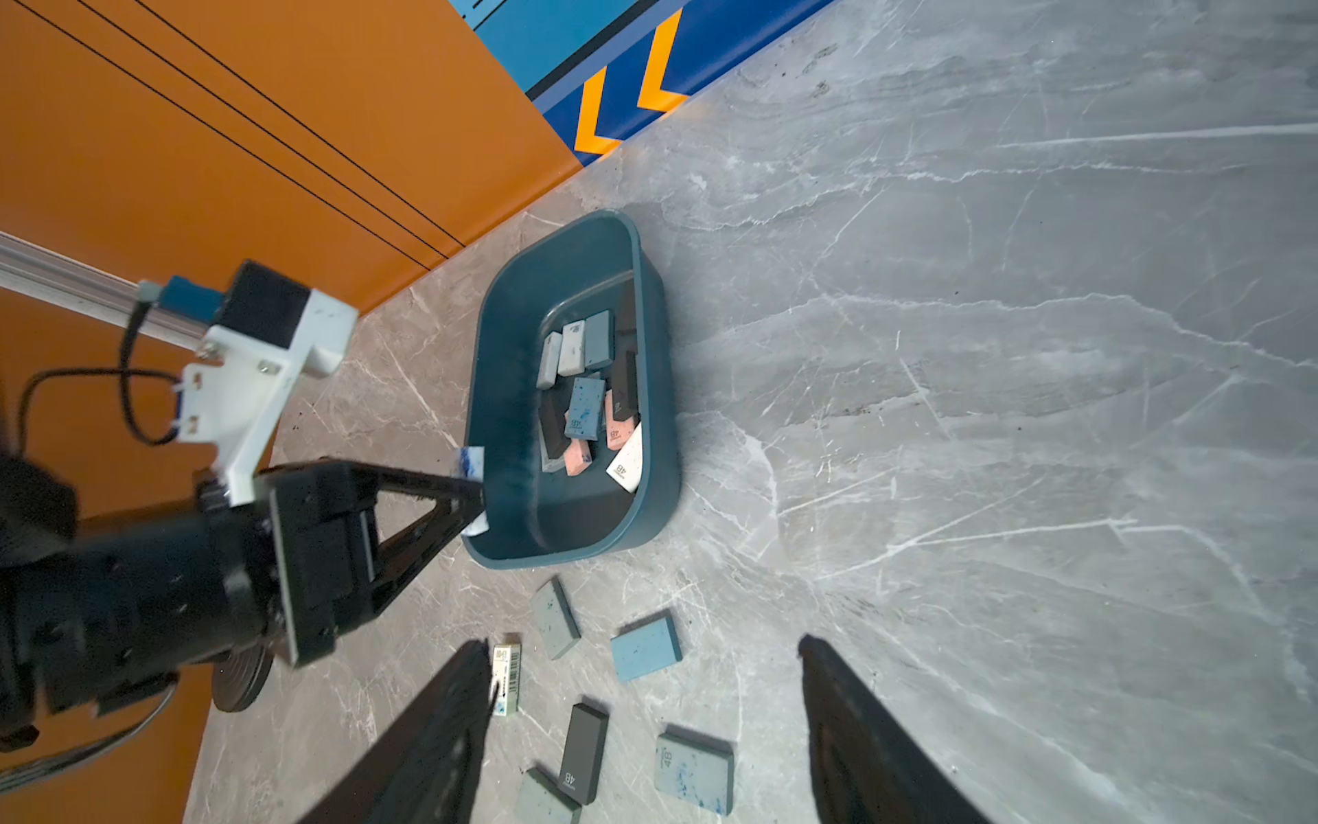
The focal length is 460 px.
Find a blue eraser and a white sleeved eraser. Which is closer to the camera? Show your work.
Blue eraser: at (647, 650), depth ≈ 29.1 cm
White sleeved eraser: at (551, 353), depth ≈ 40.8 cm
Depths: 29.1 < 40.8
Closer: blue eraser
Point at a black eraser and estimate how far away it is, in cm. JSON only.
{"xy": [583, 750], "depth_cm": 29.2}
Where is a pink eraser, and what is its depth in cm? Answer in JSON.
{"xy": [620, 427], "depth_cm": 35.1}
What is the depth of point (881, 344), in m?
0.284
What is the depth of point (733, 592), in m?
0.284
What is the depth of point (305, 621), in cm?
17.0
